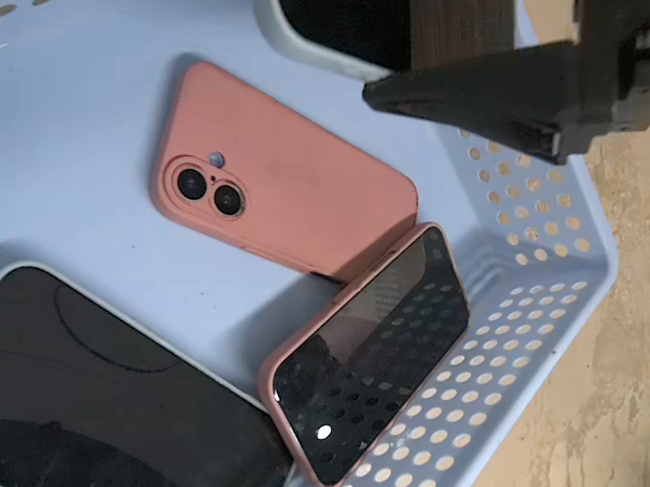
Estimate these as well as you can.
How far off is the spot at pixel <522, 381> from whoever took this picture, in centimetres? The depth is 26.9 cm.
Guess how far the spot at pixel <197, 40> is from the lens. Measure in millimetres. That's 290 mm.
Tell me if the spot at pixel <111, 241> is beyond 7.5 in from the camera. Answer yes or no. Yes
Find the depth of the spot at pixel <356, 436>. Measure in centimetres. Approximately 27.7 cm.
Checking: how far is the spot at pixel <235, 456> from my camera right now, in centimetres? The spot at pixel <235, 456> sits about 25.5 cm away.
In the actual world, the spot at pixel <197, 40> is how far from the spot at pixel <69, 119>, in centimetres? About 7.1 cm apart.
